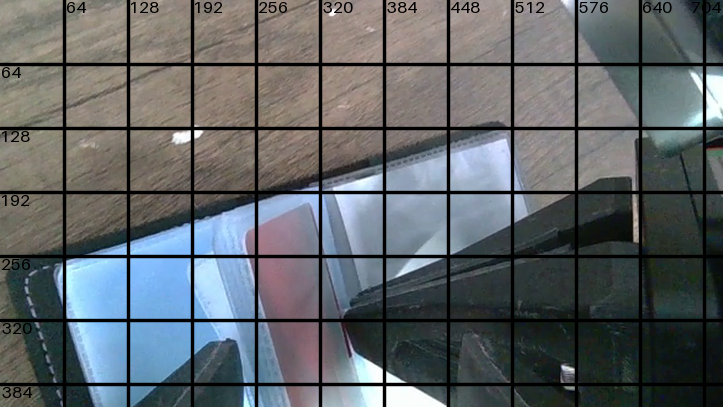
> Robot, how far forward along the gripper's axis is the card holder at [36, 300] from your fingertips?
2.4 centimetres
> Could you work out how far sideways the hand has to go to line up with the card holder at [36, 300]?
7.8 centimetres to the left
